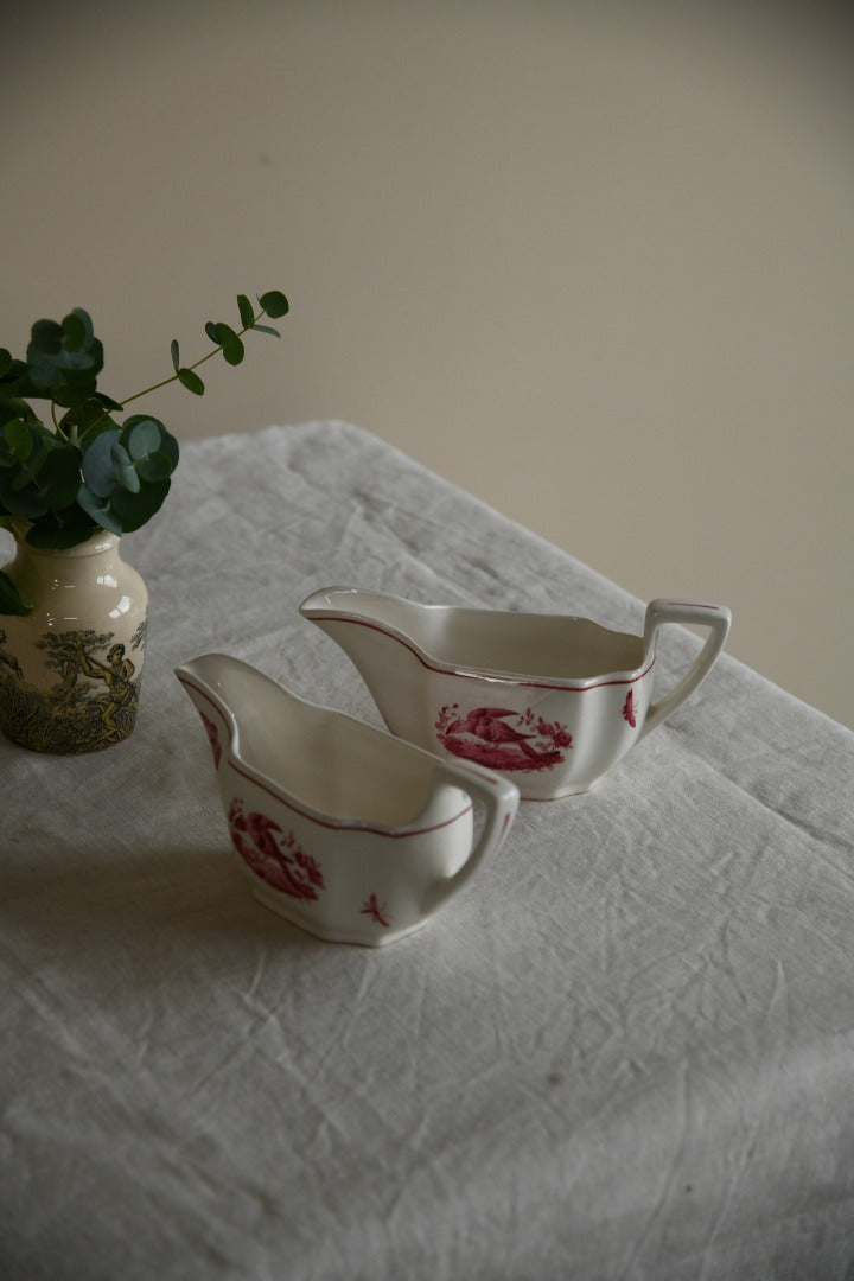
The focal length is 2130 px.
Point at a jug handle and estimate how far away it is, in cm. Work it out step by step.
Pixel: (494, 820)
Edges: (434, 909), (489, 770)
Size in the image = sqrt((489 - 434)**2 + (909 - 770)**2) = 149 px
Real size ~ 5.6 cm
Distance = focal length * real size / size in the image = 2130 * 5.6 / 149 = 80.1 cm
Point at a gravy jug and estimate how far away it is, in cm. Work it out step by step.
Pixel: (511, 679)
Edges: (300, 610), (680, 702)
Size in the image = sqrt((680 - 300)**2 + (702 - 610)**2) = 391 px
Real size ~ 17.1 cm
Distance = focal length * real size / size in the image = 2130 * 17.1 / 391 = 93.2 cm
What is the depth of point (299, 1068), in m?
0.787
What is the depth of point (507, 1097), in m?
0.776
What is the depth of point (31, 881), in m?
0.878
